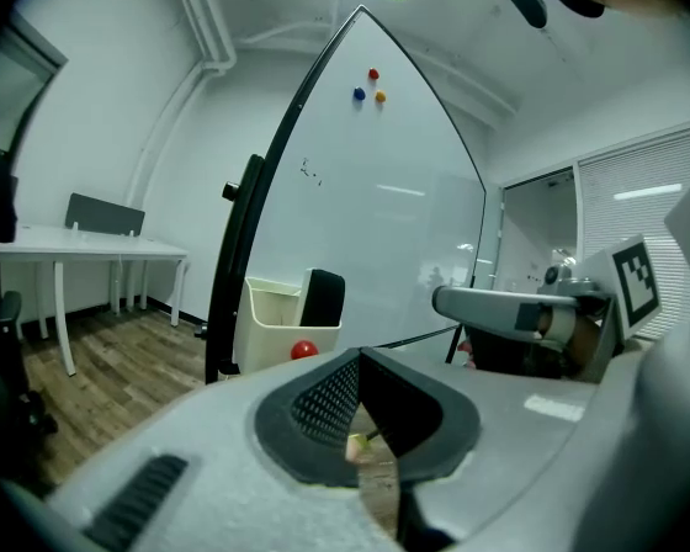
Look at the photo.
1. How far does the camera sit from pixel column 389, row 320 (cm)? Just the number.
50.8
2. Any idea how far pixel column 375, row 127 is from pixel column 284, row 97 (cm)? Just the number.
208.8
3. Quick one: depth of pixel column 484, row 271 (cm)? Just the number.
176.8
4. What depth would a depth sensor at the camera report for pixel column 373, row 276 (cm)? Just the number.
42.4
5. how far apart pixel column 389, row 320 and pixel column 465, row 258
Report lengths in cm. Just the number.
63.4
6. What is the distance between pixel column 373, row 276 and pixel column 484, row 271, measured point to point (cm)? Just the number.
200.2
7. nearer the camera? pixel column 260, row 125 or pixel column 465, row 258
pixel column 465, row 258
